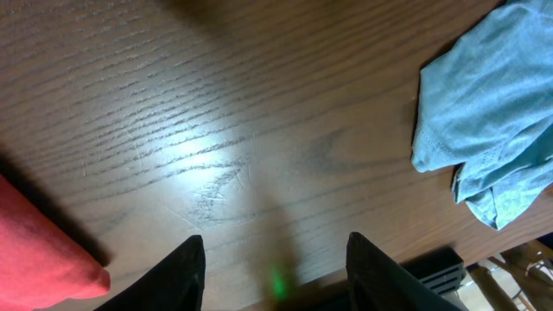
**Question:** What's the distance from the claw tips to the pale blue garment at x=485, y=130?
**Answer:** ~8.1 inches.

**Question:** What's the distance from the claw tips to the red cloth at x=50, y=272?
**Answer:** ~6.5 inches.

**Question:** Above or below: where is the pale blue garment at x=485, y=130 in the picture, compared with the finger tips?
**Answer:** Above.

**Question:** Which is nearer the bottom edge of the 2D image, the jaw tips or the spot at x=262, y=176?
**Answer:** The jaw tips.

